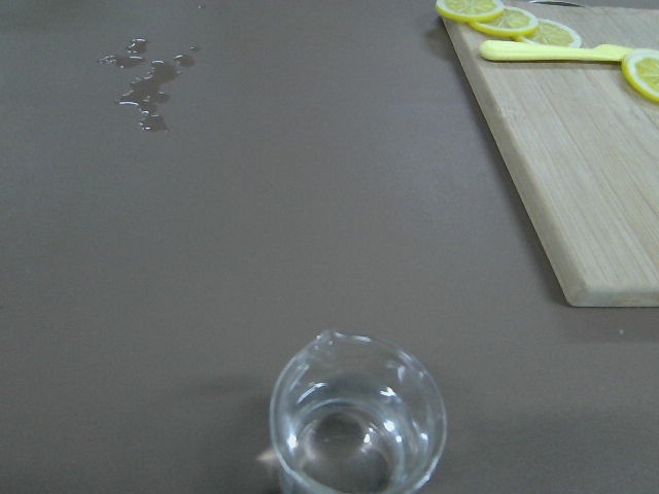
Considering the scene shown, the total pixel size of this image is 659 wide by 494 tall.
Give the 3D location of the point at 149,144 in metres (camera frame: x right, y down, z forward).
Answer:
(-0.113, -0.063, 0.297)

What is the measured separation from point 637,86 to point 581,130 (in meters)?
0.076

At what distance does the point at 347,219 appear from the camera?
0.268 meters

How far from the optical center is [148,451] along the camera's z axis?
0.592 feet

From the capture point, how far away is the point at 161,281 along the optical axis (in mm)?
231

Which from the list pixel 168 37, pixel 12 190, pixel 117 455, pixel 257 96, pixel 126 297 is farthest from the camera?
pixel 168 37

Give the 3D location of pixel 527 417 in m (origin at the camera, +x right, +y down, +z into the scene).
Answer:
(0.083, 0.073, 0.201)

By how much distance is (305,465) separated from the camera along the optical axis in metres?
0.181

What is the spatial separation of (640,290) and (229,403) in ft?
0.657

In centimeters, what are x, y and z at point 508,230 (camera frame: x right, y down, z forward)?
(10.1, -0.9, 27.2)

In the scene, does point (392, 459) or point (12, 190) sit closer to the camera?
point (392, 459)

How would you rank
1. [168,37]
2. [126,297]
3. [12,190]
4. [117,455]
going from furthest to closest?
1. [168,37]
2. [12,190]
3. [126,297]
4. [117,455]

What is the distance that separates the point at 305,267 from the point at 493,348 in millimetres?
99

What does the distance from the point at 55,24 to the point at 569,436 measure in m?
0.455

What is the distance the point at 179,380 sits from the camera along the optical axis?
0.200 metres

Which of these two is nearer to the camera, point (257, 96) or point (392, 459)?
point (392, 459)

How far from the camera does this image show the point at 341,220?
0.875 ft

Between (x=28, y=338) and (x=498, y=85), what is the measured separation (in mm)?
325

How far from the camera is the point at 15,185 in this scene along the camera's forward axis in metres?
0.265

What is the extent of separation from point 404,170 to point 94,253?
18.3cm

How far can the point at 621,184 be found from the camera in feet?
0.918

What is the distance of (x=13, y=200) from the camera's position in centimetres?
25.8
